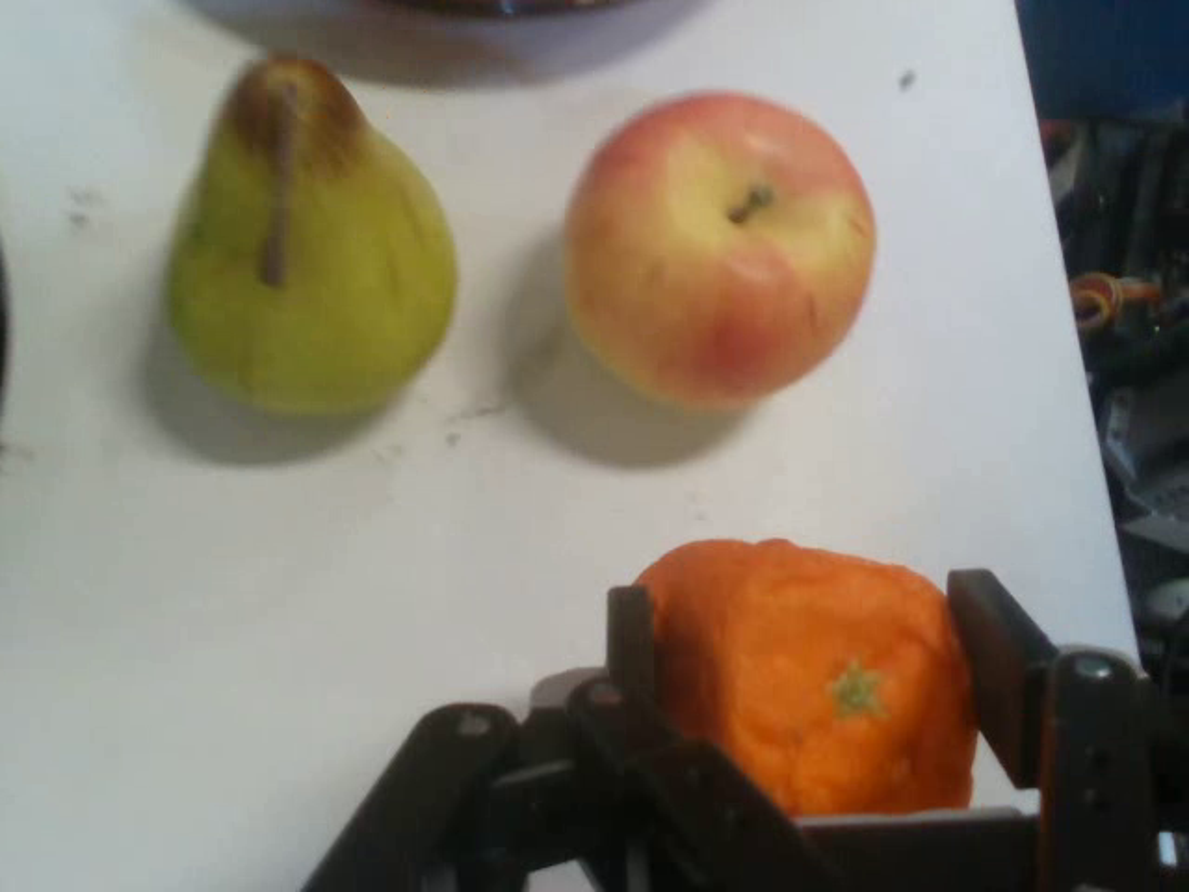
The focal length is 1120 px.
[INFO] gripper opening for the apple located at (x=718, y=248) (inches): 3
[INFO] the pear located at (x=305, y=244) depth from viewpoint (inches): 10
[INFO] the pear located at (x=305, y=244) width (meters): 0.06
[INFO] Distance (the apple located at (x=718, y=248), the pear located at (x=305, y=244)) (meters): 0.09
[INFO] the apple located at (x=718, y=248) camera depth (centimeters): 26
